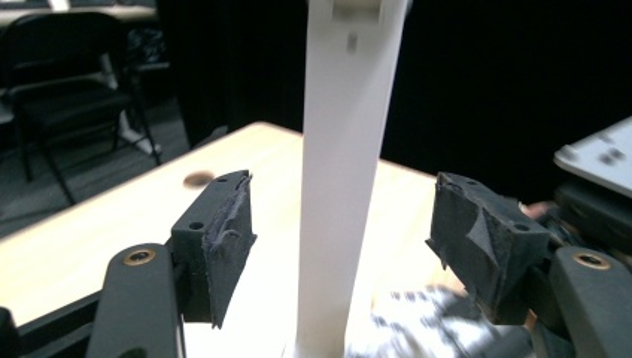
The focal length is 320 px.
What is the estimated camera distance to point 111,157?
1742mm

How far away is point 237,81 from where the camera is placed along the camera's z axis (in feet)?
4.96

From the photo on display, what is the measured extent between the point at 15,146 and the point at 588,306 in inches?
92.59

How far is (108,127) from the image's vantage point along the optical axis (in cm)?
198.3

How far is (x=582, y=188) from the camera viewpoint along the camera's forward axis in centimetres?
19.2

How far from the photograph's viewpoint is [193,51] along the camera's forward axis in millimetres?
1381

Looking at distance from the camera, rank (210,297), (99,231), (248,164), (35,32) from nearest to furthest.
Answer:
(210,297), (99,231), (248,164), (35,32)

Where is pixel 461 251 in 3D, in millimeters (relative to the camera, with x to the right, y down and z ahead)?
(41, 20, 90)

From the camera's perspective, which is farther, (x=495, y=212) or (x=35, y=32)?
(x=35, y=32)

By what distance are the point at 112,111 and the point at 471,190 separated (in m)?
1.61

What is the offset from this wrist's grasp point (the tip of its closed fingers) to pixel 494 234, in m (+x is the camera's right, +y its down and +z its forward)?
(0.032, 0.006, -0.038)

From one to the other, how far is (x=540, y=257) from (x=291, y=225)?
39.0cm

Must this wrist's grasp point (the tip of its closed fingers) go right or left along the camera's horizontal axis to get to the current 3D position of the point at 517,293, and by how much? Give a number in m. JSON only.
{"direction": "right", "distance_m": 0.037}

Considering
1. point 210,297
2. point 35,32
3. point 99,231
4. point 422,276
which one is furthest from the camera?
point 35,32

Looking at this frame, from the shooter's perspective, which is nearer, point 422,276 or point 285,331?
point 285,331

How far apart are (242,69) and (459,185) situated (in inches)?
60.64

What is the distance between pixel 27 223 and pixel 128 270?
5.631 feet

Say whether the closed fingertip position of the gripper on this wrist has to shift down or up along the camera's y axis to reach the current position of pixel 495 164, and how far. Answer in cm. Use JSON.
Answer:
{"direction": "up", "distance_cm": 4.8}

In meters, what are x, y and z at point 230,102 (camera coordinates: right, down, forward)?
(-0.419, -0.376, 1.579)

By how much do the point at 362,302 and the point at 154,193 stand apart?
0.35m

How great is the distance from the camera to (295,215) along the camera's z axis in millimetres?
470

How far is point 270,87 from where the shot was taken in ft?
4.93

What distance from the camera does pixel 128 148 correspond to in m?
1.83

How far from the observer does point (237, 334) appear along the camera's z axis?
31.4cm

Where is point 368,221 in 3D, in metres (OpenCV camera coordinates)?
(0.075, 0.060, 0.465)

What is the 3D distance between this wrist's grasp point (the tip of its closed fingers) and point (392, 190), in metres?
0.44

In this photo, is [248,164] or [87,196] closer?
[248,164]
